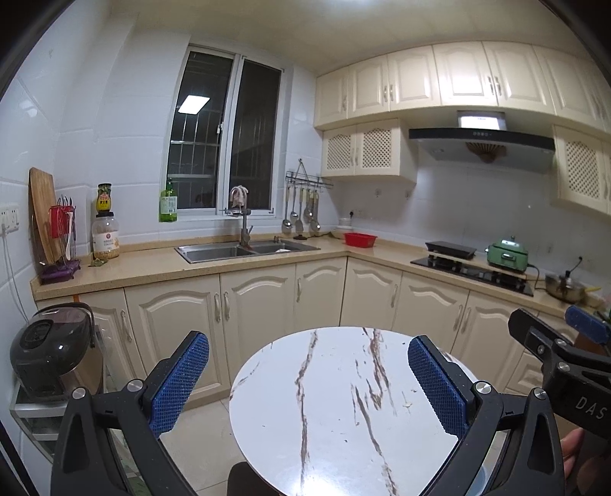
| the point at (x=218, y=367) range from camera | 46.6in |
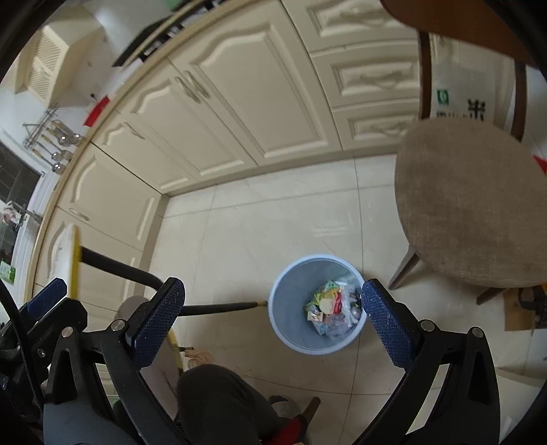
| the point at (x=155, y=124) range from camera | 30.1in |
